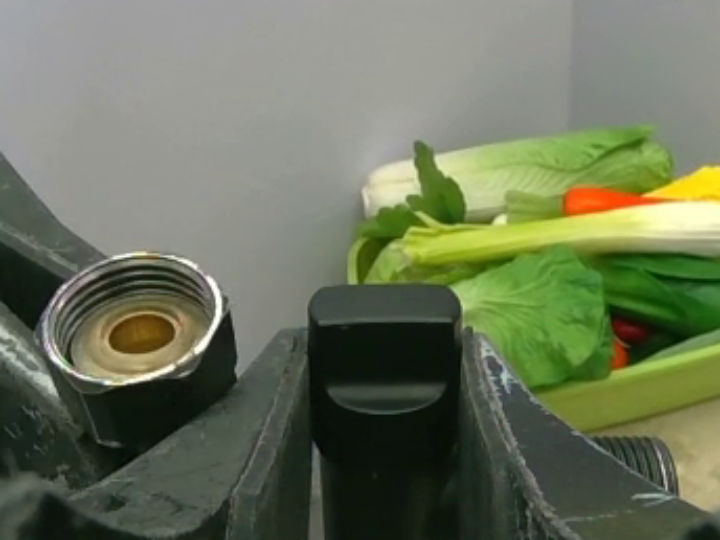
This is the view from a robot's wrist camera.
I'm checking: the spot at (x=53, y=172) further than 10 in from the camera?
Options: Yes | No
Yes
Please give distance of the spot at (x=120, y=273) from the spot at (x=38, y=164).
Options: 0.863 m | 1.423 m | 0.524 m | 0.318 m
0.524 m
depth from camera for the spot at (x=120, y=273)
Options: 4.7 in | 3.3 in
4.7 in
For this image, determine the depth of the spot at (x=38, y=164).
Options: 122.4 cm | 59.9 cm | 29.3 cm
59.9 cm
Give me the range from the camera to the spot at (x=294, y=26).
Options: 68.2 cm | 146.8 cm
68.2 cm
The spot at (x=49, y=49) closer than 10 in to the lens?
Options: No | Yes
No
